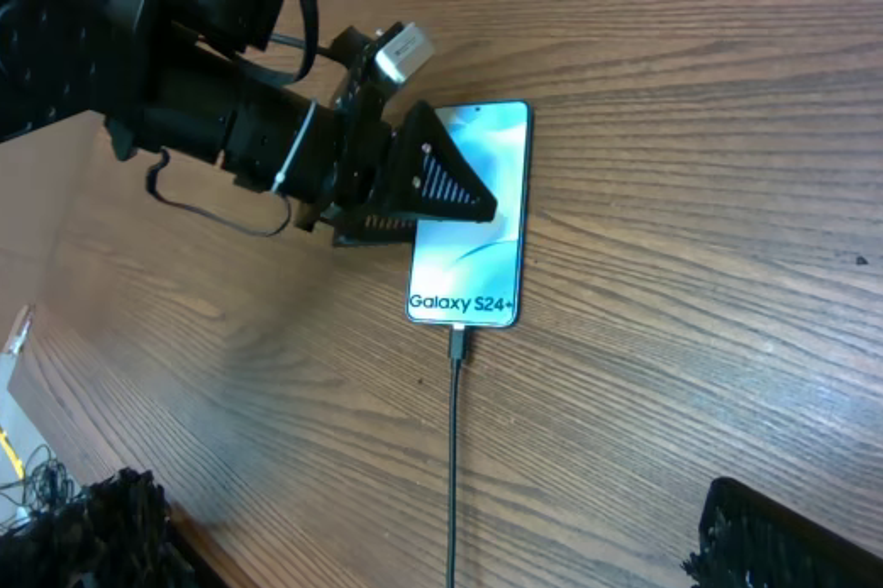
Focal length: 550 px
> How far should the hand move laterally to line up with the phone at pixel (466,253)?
18 mm right
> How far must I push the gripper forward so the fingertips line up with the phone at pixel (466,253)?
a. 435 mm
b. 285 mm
b
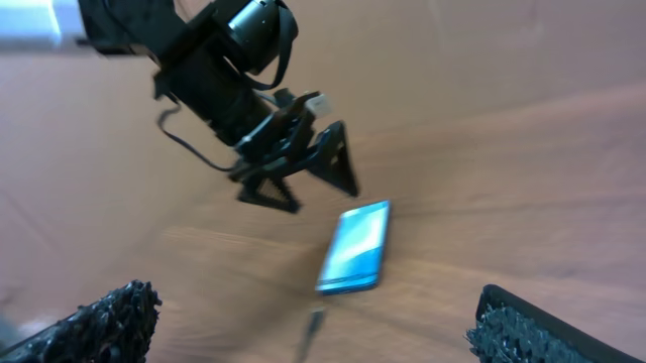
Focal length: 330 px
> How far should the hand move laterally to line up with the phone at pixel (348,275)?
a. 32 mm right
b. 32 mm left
a
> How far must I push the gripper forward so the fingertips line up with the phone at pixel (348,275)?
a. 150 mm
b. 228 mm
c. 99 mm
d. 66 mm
b
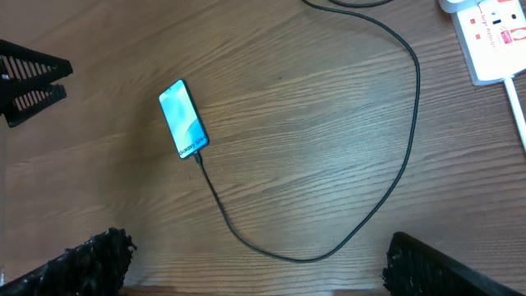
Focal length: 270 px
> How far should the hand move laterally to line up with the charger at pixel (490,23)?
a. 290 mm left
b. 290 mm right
b
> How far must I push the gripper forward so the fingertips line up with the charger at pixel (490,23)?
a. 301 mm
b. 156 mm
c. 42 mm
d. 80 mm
a
